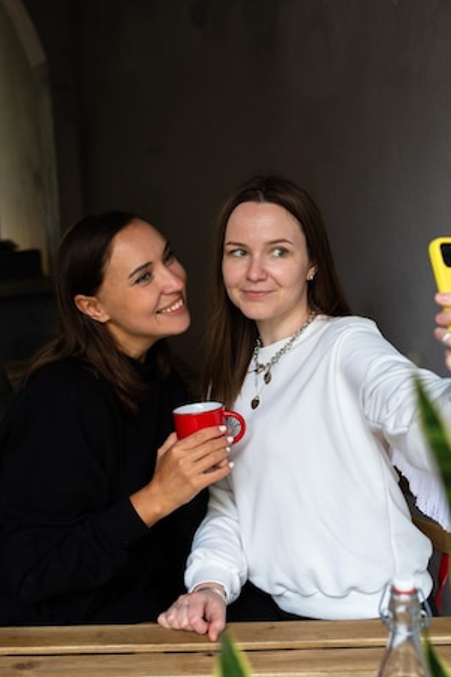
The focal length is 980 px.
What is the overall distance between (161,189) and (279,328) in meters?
3.75

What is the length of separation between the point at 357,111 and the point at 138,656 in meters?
2.04

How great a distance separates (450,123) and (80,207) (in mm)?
5725

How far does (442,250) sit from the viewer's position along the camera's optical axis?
123cm

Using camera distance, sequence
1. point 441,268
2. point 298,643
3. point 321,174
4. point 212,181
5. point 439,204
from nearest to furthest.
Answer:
point 441,268 < point 298,643 < point 439,204 < point 321,174 < point 212,181

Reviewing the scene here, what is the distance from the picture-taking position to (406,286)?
9.28ft

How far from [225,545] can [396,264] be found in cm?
123

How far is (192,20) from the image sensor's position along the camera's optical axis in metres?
4.90

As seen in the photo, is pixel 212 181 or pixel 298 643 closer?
pixel 298 643

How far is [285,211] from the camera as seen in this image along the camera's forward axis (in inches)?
79.6

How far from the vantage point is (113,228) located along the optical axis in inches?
82.7

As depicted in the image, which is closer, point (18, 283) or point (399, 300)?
point (399, 300)

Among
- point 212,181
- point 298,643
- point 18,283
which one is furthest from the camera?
point 18,283

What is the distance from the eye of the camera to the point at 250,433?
2008 millimetres

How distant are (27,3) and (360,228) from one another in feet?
17.0

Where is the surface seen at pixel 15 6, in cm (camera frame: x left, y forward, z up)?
(165, 764, 261)

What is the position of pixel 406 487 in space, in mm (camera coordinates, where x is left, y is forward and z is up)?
(-408, 2220, -336)

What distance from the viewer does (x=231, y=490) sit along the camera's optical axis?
2.08 metres

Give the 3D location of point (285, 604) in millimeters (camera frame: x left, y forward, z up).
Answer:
(-120, 1972, -530)

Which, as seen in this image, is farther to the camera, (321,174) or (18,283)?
(18,283)

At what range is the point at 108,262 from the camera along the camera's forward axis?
209 centimetres

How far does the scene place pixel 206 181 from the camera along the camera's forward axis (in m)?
4.92

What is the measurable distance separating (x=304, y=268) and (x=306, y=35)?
1691 mm
